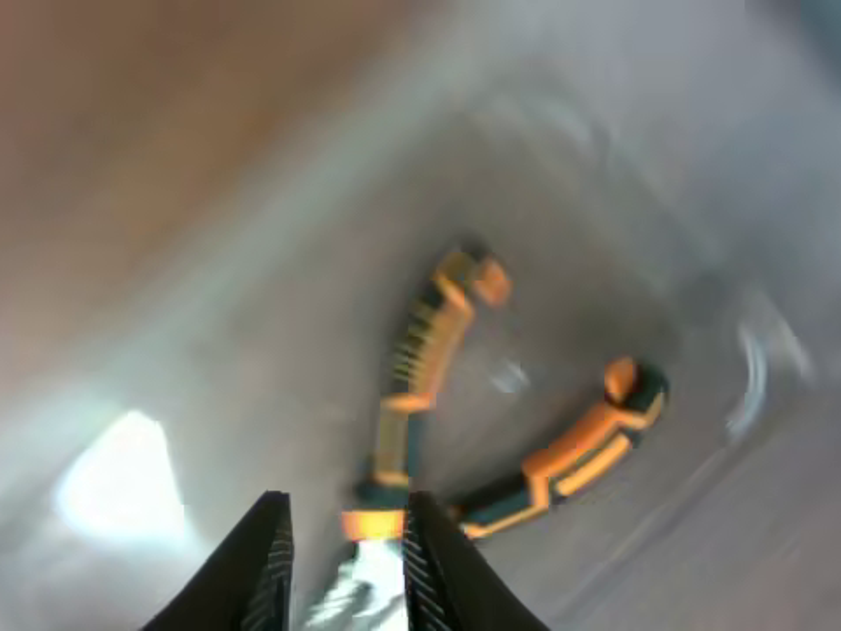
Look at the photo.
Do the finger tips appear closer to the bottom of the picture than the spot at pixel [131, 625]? no
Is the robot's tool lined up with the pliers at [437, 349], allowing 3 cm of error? no
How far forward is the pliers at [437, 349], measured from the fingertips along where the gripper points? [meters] 0.107 m
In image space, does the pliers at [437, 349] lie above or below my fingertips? above
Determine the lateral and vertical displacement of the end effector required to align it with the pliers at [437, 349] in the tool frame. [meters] right: 0.031 m, down: 0.028 m
